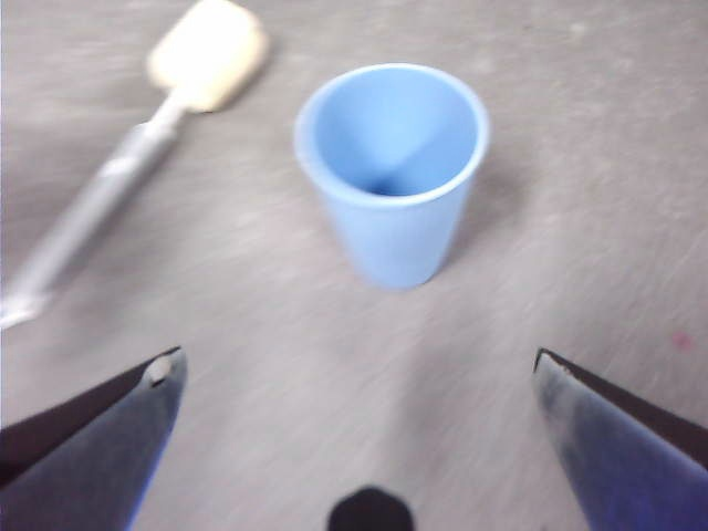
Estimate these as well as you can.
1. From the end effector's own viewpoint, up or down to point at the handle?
up
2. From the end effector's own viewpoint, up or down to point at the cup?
up
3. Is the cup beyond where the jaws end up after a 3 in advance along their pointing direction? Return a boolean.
true
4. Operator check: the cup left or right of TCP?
right
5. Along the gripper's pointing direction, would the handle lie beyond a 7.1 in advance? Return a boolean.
true
